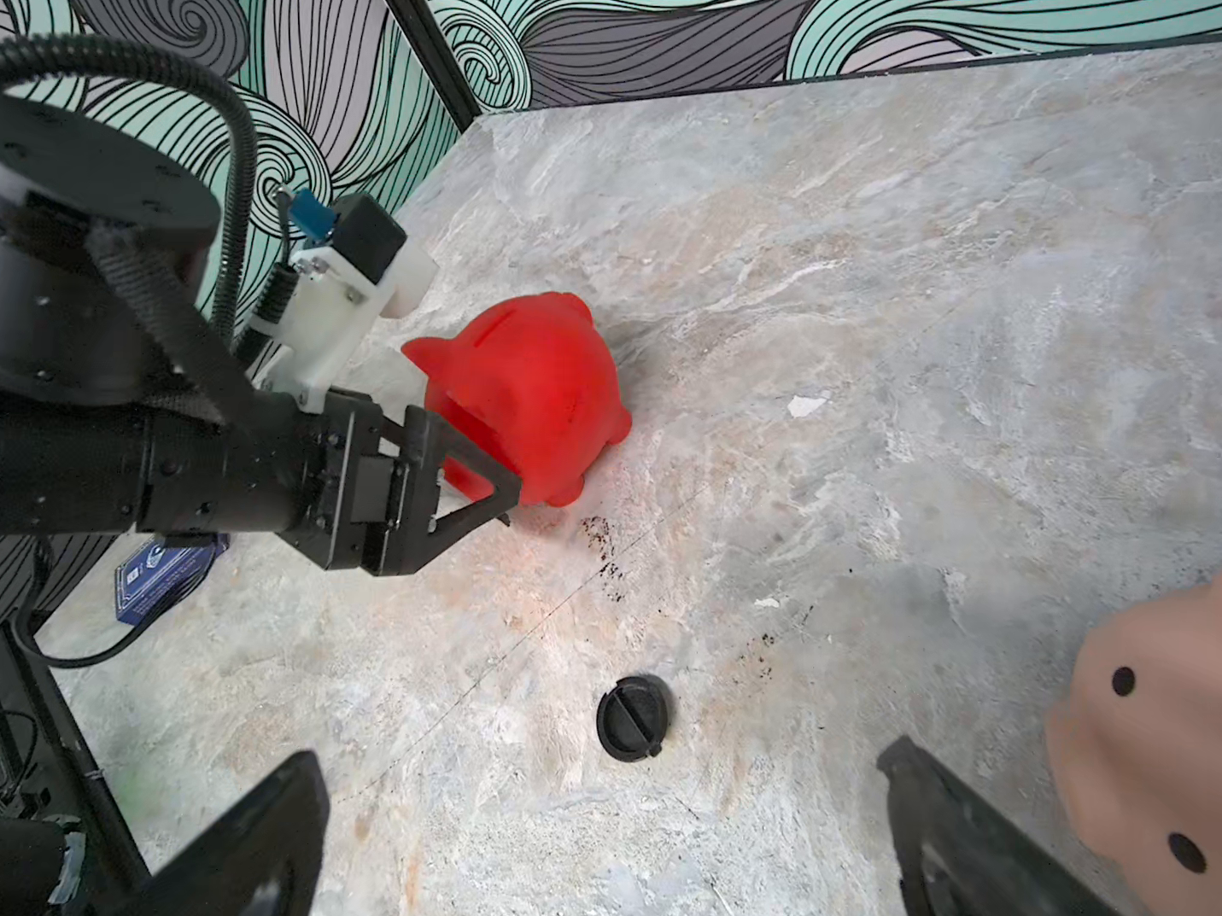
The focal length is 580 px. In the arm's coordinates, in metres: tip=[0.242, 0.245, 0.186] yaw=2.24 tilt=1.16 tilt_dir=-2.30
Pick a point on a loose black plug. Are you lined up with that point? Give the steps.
Loose black plug: pixel (635, 718)
Spot straight below the gripper: (760, 873)
Gap right in the image ≈ -0.047 m
Gap up in the image ≈ 0.058 m
Image right, in the arm's axes = (cos(yaw), sin(yaw)) = (cos(2.24), sin(2.24)) = (-0.620, 0.784)
Image up, in the arm's axes = (-sin(yaw), cos(yaw)) = (-0.784, -0.620)
Move = gap right × image right + gap up × image up = -0.047 × (-0.620, 0.784) + 0.058 × (-0.784, -0.620) = (-0.016, -0.073) m
Target = tip + move = (0.242, 0.245) + (-0.016, -0.073) = (0.226, 0.172) m
Length of the move = √((-0.016)² + (-0.073)²) = 0.075 m
Lined up (within 0.02 m)? 0.075 ≥ 0.02, so no
